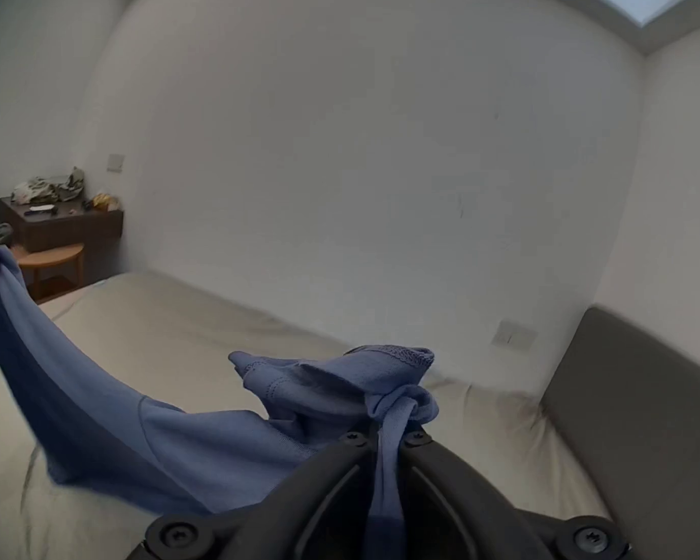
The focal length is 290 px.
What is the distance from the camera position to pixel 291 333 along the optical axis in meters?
1.099

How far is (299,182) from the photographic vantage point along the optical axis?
3.439ft

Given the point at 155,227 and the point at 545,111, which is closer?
the point at 545,111

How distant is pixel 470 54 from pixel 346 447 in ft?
4.147

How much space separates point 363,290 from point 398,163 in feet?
1.587

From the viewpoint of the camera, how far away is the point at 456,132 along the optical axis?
2.957ft

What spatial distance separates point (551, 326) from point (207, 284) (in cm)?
148.9

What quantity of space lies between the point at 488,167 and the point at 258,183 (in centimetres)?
87.0

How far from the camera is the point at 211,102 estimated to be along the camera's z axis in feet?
3.456

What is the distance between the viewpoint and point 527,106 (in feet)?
2.688

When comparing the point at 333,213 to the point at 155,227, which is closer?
the point at 333,213

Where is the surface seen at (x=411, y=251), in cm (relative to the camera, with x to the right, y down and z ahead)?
(22.1, -10.6, 101.8)

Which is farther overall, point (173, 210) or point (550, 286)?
point (173, 210)

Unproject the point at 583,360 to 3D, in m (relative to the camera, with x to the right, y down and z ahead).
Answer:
(0.862, 0.291, 0.801)

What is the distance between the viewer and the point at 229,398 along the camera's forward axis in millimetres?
676

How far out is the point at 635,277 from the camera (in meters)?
0.680

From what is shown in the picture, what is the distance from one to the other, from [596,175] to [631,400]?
33.44 inches

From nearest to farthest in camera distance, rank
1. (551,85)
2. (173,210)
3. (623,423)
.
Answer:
(623,423) → (551,85) → (173,210)

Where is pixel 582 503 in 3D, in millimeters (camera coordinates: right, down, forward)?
(625, 621, 443)

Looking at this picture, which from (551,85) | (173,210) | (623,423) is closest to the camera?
(623,423)

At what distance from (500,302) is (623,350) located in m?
0.497

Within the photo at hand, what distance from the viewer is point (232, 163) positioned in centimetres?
108.8

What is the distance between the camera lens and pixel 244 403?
2.210 ft
